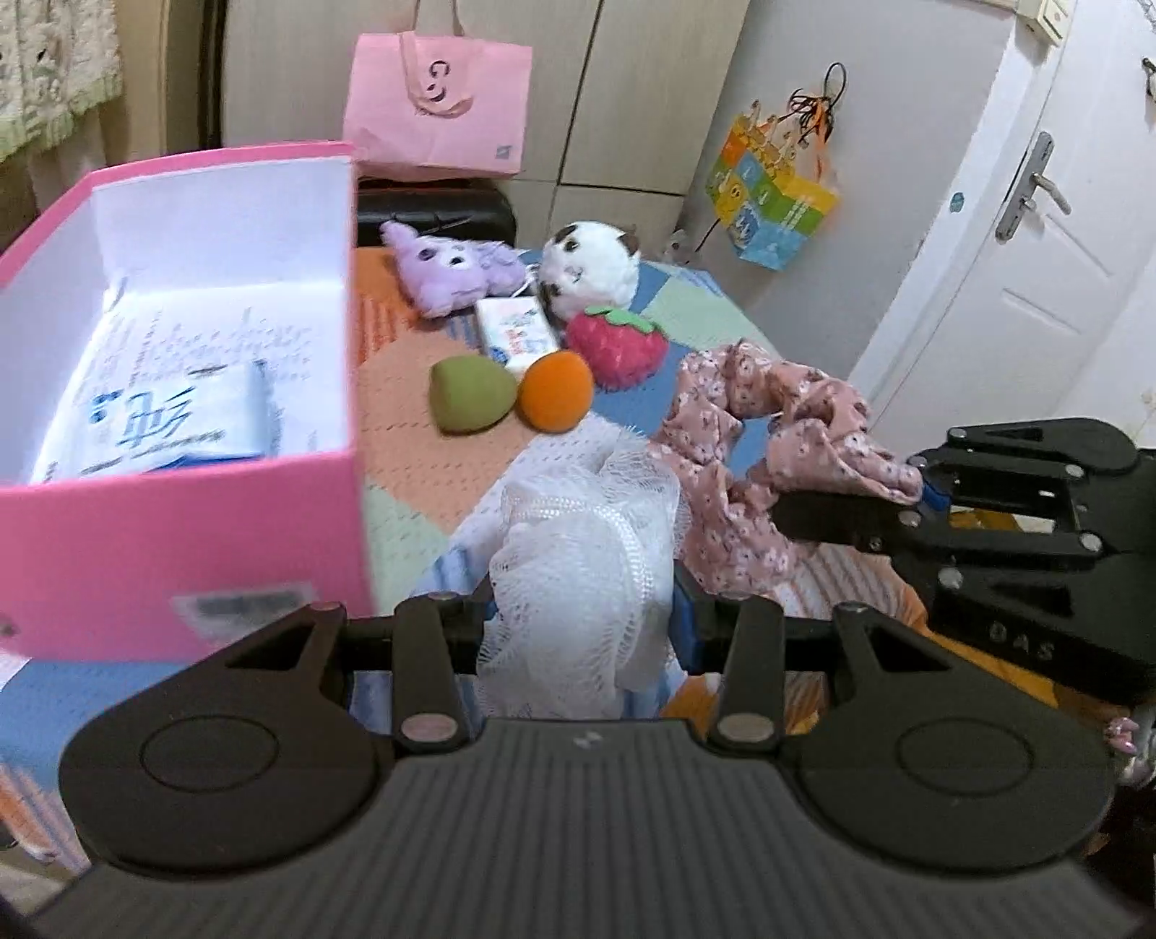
Judging by eye, the green sponge is 10.4 inches from the camera.
The real width of the green sponge is roughly 1.8 inches.
From the camera's viewpoint, the farther of the pink box and the purple plush seen at column 447, row 275 is the purple plush.
